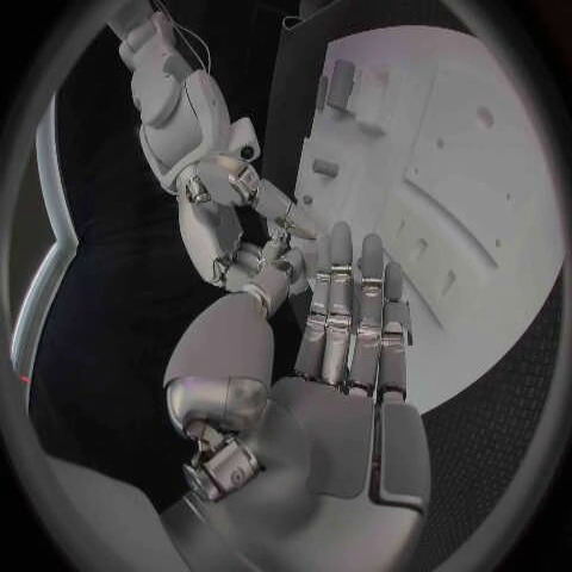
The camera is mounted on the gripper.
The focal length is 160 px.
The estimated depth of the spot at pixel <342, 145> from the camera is 19.3 centimetres.
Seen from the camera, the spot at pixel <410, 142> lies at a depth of 10.8 centimetres.
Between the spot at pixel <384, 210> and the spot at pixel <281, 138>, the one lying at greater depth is the spot at pixel <281, 138>.
